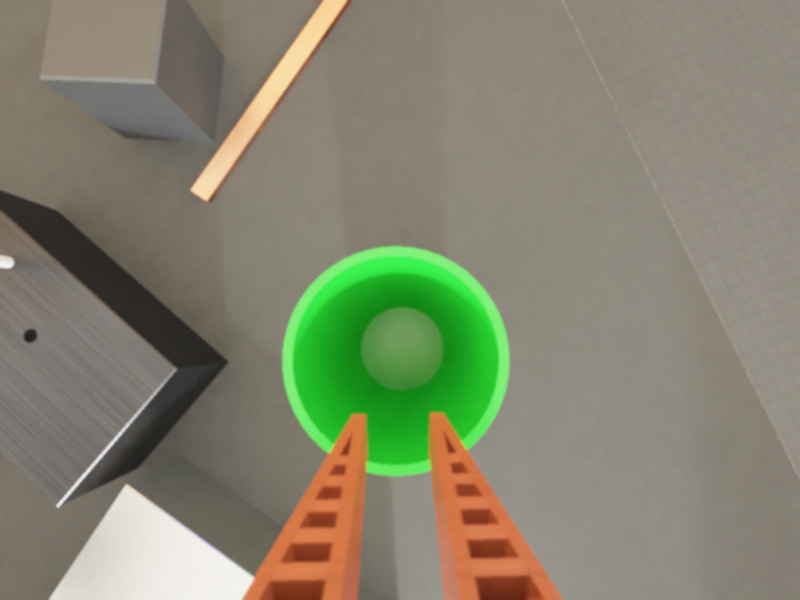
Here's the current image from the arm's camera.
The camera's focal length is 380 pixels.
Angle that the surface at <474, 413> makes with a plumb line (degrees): 2 deg
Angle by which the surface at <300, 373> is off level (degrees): 88 deg
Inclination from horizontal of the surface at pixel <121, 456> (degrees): 90 deg
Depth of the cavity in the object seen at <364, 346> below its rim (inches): 4 inches
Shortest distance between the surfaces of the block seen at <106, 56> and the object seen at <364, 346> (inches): 6 inches
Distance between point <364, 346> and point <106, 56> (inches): 8 inches
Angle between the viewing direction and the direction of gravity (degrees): 6 deg
